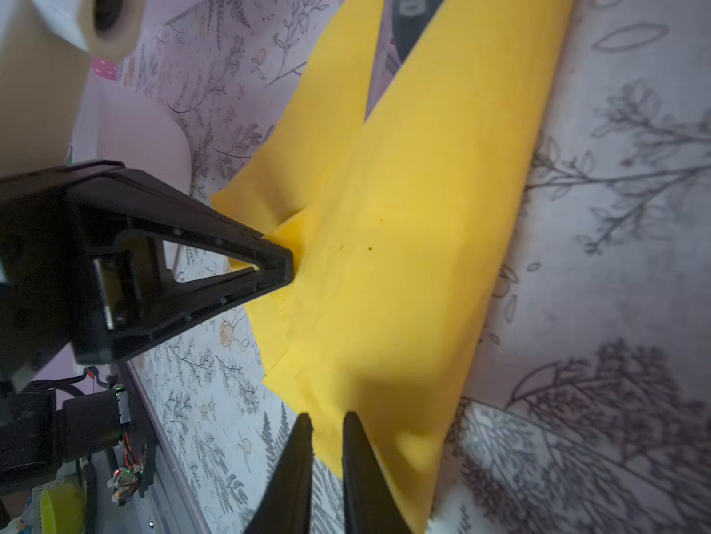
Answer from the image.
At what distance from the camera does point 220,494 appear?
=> 201 mm
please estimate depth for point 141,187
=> 110 mm
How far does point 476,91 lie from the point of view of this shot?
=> 82 mm
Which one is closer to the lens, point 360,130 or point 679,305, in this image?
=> Point 679,305
